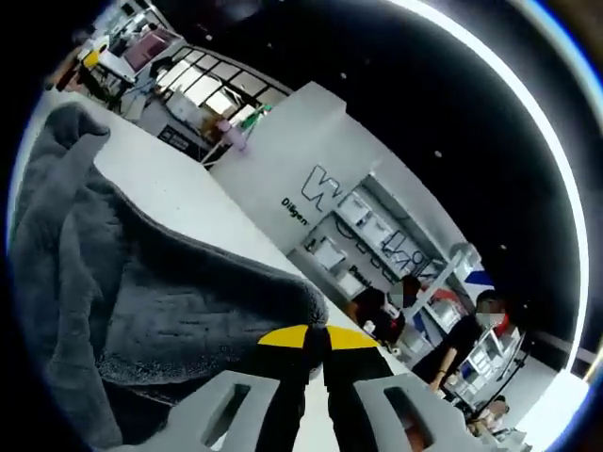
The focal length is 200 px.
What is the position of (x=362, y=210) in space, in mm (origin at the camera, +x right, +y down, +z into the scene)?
(524, -261, 2038)

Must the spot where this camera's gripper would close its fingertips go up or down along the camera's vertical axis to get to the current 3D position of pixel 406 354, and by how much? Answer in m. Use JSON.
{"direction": "down", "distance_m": 1.495}

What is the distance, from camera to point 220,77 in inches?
127.82

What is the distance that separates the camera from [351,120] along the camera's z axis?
2.608 meters

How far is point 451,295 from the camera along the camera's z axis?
2.550m

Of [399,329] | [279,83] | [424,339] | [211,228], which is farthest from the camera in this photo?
[279,83]

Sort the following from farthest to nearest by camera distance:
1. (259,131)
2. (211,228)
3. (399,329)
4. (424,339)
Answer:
(259,131), (424,339), (399,329), (211,228)

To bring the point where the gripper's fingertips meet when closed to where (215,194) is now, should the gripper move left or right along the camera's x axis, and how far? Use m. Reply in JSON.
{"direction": "left", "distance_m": 0.443}

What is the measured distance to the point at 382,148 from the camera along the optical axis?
8.624 feet

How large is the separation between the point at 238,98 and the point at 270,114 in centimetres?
160.0

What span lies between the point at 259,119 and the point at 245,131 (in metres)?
0.505

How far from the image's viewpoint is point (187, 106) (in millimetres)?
1592

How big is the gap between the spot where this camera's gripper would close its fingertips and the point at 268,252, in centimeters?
69.7

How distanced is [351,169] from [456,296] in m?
2.620

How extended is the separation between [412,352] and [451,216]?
210.0cm

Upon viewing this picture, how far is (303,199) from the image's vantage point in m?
2.681

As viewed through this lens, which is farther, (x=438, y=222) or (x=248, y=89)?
(x=248, y=89)

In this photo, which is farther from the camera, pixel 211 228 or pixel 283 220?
pixel 283 220

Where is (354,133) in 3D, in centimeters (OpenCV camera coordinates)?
(62.5, -150.4, 262.2)

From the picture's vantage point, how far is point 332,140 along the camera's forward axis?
262.2cm

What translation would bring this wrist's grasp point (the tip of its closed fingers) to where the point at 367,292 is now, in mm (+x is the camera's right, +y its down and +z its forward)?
(472, 440, 1514)

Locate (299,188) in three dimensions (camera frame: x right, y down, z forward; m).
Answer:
(-0.178, -0.637, 2.680)

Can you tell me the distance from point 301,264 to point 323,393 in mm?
2293

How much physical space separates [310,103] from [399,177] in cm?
171.9

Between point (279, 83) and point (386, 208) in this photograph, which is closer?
point (386, 208)

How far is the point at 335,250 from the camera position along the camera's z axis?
7.199 ft

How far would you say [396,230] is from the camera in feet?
8.602
